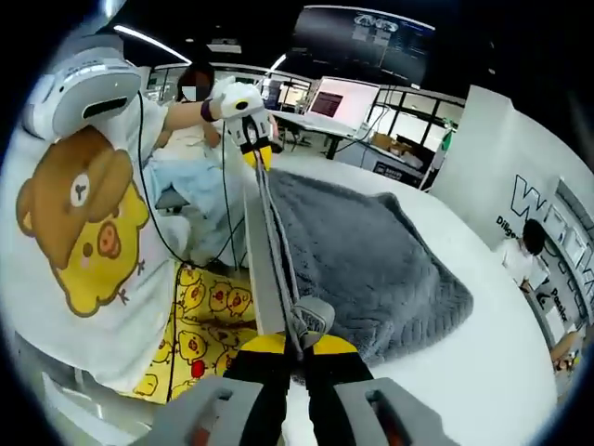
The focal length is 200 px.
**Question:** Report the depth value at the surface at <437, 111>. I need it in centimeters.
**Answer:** Roughly 261.2 centimeters from the viewpoint.

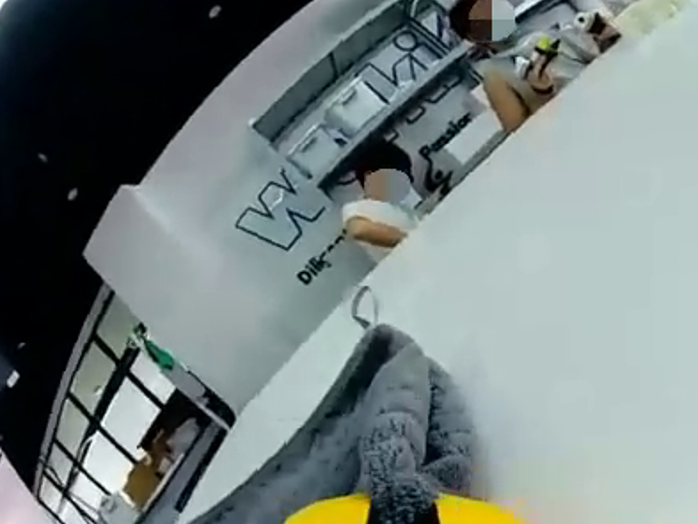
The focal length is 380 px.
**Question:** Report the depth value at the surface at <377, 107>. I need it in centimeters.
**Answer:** Roughly 226.4 centimeters from the viewpoint.

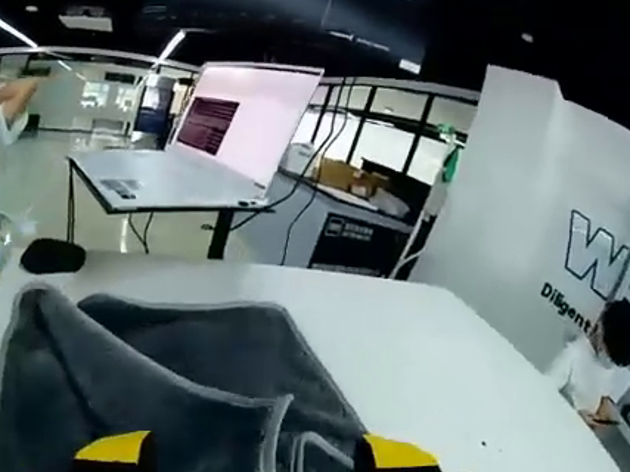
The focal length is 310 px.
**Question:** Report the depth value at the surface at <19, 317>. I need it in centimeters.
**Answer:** Roughly 18.3 centimeters from the viewpoint.

